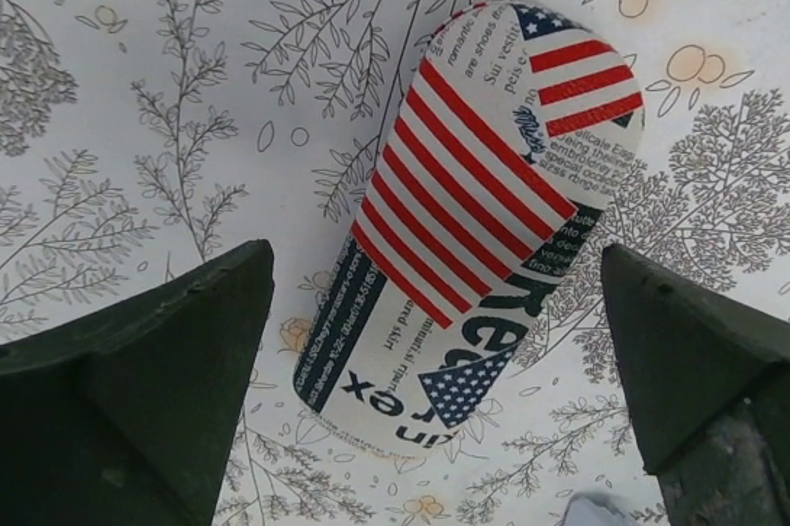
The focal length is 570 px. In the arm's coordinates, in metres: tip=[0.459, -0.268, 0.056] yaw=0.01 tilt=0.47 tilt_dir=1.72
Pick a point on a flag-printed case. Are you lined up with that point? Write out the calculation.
Flag-printed case: at (508, 149)
Spot straight below the gripper: (434, 252)
Gap right in the image ~ 0.017 m
Gap up in the image ~ 0.030 m
Image right, in the arm's axes = (cos(yaw), sin(yaw)) = (cos(0.01), sin(0.01)) = (1.000, 0.010)
Image up, in the arm's axes = (-sin(yaw), cos(yaw)) = (-0.010, 1.000)
Move = gap right * image right + gap up * image up = 0.017 * (1.000, 0.010) + 0.030 * (-0.010, 1.000) = (0.017, 0.030) m
Target = tip + move = (0.459, -0.268) + (0.017, 0.030) = (0.476, -0.238) m
Distance to move = sqrt(0.017**2 + 0.030**2) = 0.034 m
Lined up (within 0.02 m)? 0.034 >= 0.02, so no
